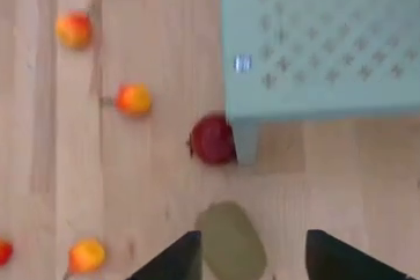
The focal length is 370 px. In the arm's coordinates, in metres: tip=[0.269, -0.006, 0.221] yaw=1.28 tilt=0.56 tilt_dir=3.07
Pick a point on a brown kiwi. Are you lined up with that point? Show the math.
Brown kiwi: pixel (231, 244)
Where the gripper would land: (262, 249)
Error right in the image ≈ -0.024 m
Error up in the image ≈ 0.003 m
Image right, in the arm's axes = (cos(yaw), sin(yaw)) = (cos(1.28), sin(1.28)) = (0.287, 0.958)
Image up, in the arm's axes = (-sin(yaw), cos(yaw)) = (-0.958, 0.287)
Move = error right × image right + error up × image up = -0.024 × (0.287, 0.958) + 0.003 × (-0.958, 0.287) = (-0.010, -0.022) m
Target = tip + move = (0.269, -0.006) + (-0.010, -0.022) = (0.259, -0.028) m
Length of the move = √((-0.010)² + (-0.022)²) = 0.024 m
Lined up (within 0.02 m)? 0.024 ≥ 0.02, so no
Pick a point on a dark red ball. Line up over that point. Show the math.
Dark red ball: pixel (214, 140)
Where the gripper would land: (262, 249)
Error right in the image ≈ -0.038 m
Error up in the image ≈ 0.088 m
Image right, in the arm's axes = (cos(yaw), sin(yaw)) = (cos(1.28), sin(1.28)) = (0.287, 0.958)
Image up, in the arm's axes = (-sin(yaw), cos(yaw)) = (-0.958, 0.287)
Move = error right × image right + error up × image up = -0.038 × (0.287, 0.958) + 0.088 × (-0.958, 0.287) = (-0.095, -0.011) m
Target = tip + move = (0.269, -0.006) + (-0.095, -0.011) = (0.174, -0.017) m
Length of the move = √((-0.095)² + (-0.011)²) = 0.096 m
Lined up already (within 0.02 m)? 0.096 ≥ 0.02, so no
